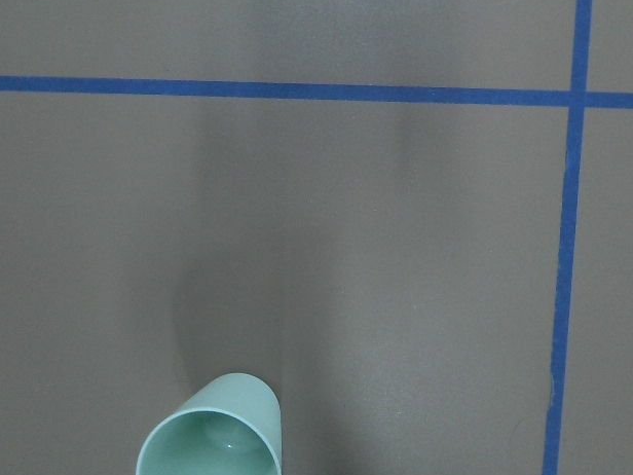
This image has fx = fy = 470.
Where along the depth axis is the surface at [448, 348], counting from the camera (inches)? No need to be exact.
It's roughly 13 inches from the lens.

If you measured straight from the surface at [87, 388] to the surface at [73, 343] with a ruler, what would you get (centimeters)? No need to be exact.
Looks like 3 centimeters.

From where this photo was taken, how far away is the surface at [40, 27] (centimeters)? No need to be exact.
32 centimeters or so.

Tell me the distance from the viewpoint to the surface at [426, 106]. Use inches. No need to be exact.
12 inches or so.

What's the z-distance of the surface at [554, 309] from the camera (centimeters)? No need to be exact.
Estimated at 32 centimeters.

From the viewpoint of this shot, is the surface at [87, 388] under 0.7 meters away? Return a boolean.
true

